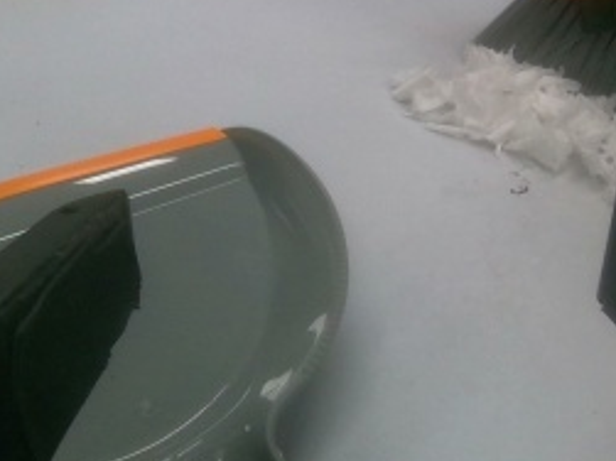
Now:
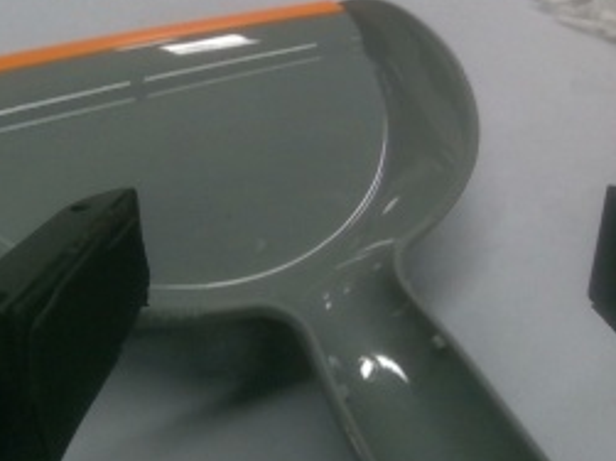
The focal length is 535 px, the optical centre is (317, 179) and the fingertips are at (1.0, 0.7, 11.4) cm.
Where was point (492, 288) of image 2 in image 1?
[376, 416]
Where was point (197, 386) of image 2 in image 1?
out of view
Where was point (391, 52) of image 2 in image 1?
[270, 179]
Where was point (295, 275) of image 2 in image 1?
[174, 446]
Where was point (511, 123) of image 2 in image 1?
[389, 238]
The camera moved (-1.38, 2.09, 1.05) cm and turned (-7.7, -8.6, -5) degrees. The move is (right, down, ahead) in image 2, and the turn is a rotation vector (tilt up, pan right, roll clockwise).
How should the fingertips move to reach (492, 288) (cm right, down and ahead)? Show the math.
Match in image 1: (376, 416)
Lens distortion: small
Without the rotation = (376, 416) rotated by (7.7, 8.6, 5) degrees = (437, 346)
Disparity in y = 346 − 288 = 58 px
Pixels from centre = 346 − 179 = 167 px
Depth = (focal length × move down − pixels from centre × move ahead) ÷ disparity = (535 × 2.09 − 167 × 1.05) ÷ 58 = (1118.15 − 175.35) ÷ 58 = 942.8 ÷ 58 = 16.3 cm
Right of the camera = (x − centre x) × depth ÷ focal length = (492 − 317) × 16.3 ÷ 535 = 5.3 cm
Down from the camera = (y − centre y) × depth ÷ focal length = (288 − 179) × 16.3 ÷ 535 = 3.3 cm
Offset = (right, down, depth) − fingertips = (5.3, 3.3, 16.3) − (1.0, 0.7, 11.4) = (4.3, 2.6, 4.9) cm
Is that point where the fingertips would close? no
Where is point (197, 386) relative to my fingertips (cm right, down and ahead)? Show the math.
Match in image 1: out of view, so can't triangulate
Depth ≈ 13.2 cm
Right of the camera = (x − centre x) × depth ÷ focal length = (197 − 317) × 13.2 ÷ 535 = -3.0 cm
Down from the camera = (y − centre y) × depth ÷ focal length = (386 − 179) × 13.2 ÷ 535 = 5.1 cm
Offset = (right, down, depth) − fingertips = (-3.0, 5.1, 13.2) − (1.0, 0.7, 11.4) = (-4.0, 4.4, 1.8) cm
Is that point where the fingertips would close? no
